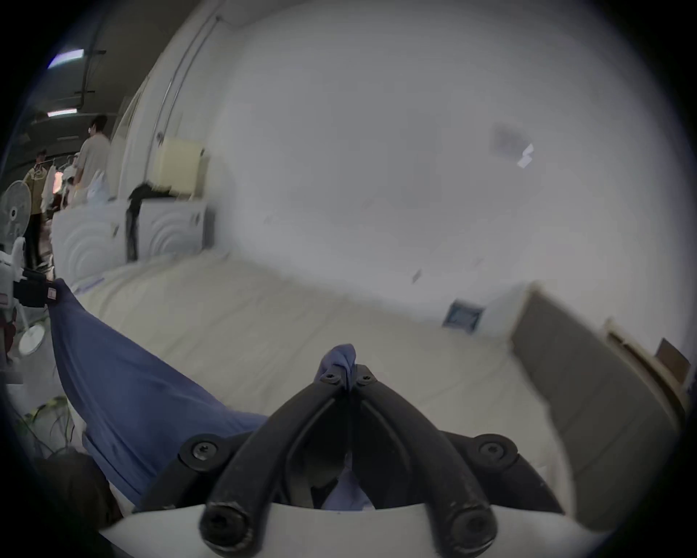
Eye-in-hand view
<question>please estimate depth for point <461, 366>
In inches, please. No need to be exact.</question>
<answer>Approximately 26 in.</answer>
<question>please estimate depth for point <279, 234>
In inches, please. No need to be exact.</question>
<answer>Approximately 49 in.</answer>
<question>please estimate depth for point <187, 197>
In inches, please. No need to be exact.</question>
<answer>Approximately 52 in.</answer>
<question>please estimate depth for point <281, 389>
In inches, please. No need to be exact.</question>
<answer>Approximately 17 in.</answer>
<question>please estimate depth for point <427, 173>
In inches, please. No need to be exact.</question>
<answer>Approximately 34 in.</answer>
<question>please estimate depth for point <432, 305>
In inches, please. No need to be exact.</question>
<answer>Approximately 40 in.</answer>
